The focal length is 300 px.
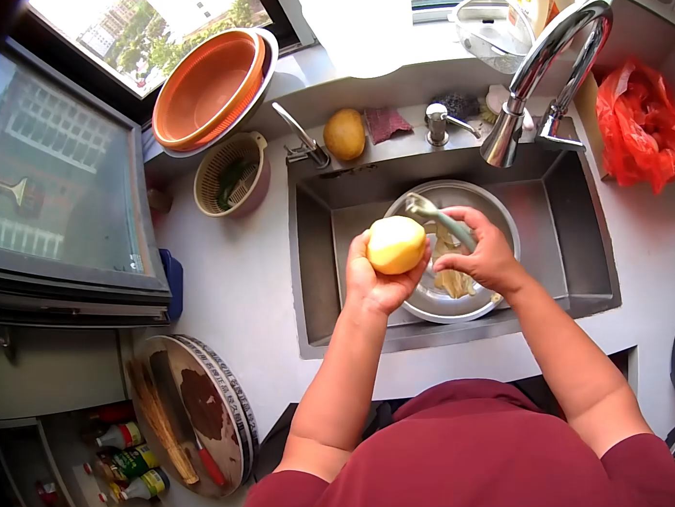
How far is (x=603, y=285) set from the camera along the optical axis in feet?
1.422

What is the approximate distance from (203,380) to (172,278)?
26.1 centimetres

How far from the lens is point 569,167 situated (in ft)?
1.671

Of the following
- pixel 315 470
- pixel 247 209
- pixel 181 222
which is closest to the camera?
pixel 315 470

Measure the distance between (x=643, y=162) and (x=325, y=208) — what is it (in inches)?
29.11

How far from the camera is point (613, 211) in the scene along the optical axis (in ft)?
1.372

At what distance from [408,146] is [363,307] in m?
0.394

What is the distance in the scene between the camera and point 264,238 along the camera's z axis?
2.156ft

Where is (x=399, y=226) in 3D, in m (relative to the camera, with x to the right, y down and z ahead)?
(0.080, -0.036, 0.383)

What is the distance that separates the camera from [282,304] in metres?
0.617

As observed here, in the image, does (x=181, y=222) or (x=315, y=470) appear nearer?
(x=315, y=470)

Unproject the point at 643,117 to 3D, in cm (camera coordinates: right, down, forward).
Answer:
(56.0, -28.5, 29.2)

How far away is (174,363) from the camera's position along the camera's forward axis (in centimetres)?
59.0

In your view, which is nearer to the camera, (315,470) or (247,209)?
(315,470)

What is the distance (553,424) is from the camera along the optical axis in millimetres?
197

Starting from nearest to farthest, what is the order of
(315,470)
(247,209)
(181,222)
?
1. (315,470)
2. (247,209)
3. (181,222)

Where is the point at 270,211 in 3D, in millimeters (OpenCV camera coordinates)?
(-153, -93, 660)

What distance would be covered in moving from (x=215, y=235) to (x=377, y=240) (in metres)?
0.474

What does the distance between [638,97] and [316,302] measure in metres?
0.838

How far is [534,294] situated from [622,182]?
0.339m

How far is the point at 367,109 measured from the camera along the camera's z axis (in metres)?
0.592

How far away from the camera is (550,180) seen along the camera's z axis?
618 mm
